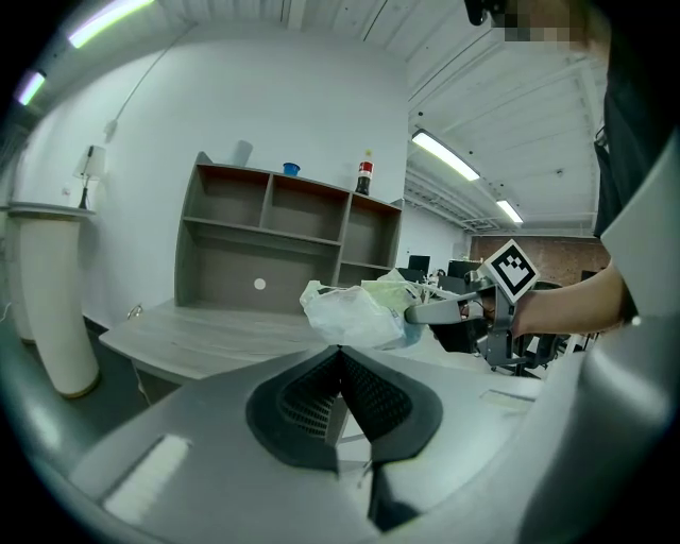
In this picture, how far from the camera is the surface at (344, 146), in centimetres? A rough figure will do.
69 centimetres
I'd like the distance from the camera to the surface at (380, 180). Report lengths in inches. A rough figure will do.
30 inches
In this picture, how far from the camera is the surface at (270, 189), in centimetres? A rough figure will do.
52 centimetres
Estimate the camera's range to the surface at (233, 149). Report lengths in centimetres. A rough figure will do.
47 centimetres
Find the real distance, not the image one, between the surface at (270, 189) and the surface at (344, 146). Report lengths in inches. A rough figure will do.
18 inches
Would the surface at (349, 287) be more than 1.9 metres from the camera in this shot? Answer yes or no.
no
